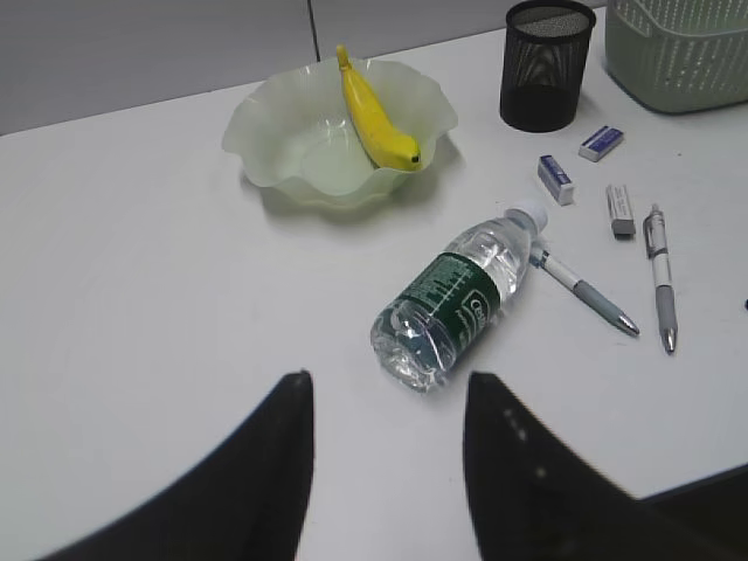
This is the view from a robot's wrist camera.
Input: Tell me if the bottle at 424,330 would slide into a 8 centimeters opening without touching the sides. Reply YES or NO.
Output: YES
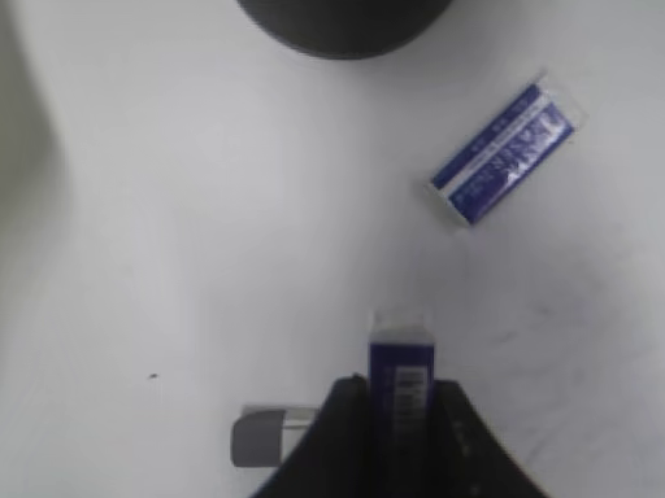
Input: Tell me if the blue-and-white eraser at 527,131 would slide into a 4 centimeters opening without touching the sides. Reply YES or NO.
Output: YES
